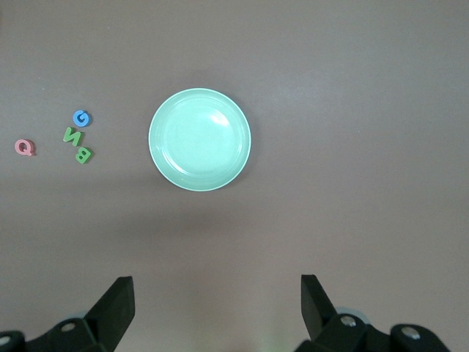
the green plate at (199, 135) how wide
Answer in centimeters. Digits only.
19.8
